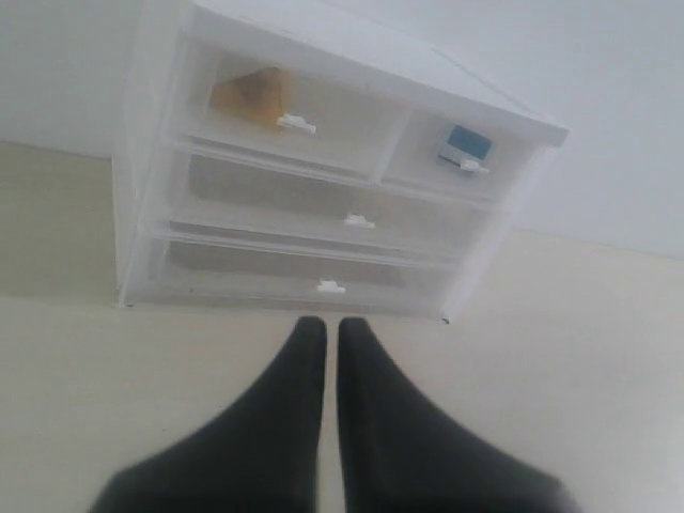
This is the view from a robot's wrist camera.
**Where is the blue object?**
In the top right drawer

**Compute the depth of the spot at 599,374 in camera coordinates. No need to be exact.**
0.58 m

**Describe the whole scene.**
A small cabinet with see-through drawers and pale handles stands on a light beige surface against a plain pale background. Some items show through the upper drawer fronts, while the lower drawers look empty. Two dark gripper fingers reach in from the bottom of the view.

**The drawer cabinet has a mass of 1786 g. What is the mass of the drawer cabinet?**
The drawer cabinet has a mass of 1786 g.

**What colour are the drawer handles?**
White

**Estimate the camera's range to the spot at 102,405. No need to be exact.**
0.34 m

